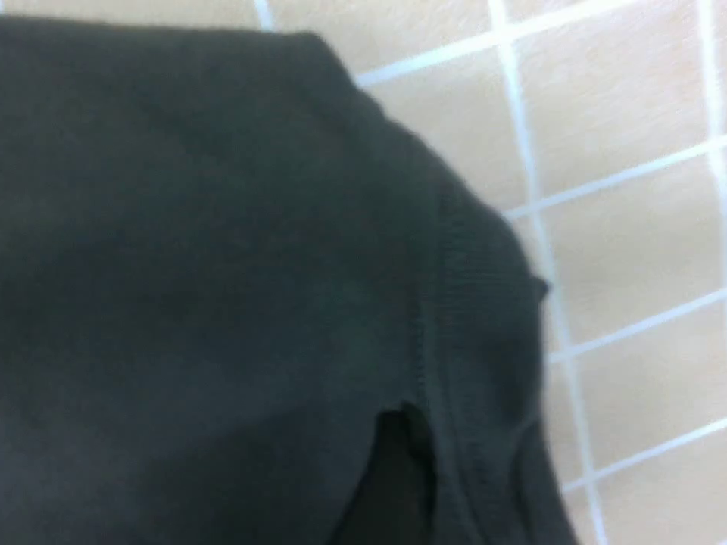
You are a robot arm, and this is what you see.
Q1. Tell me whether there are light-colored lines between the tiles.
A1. Yes, there are.

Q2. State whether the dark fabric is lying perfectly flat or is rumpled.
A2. The dark fabric is rumpled, with folds near its stitched edge.

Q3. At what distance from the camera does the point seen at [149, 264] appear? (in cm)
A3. about 14.2 centimeters

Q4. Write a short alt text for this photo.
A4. A blurry close-up of dark fabric with a stitched edge over a beige tiled surface.

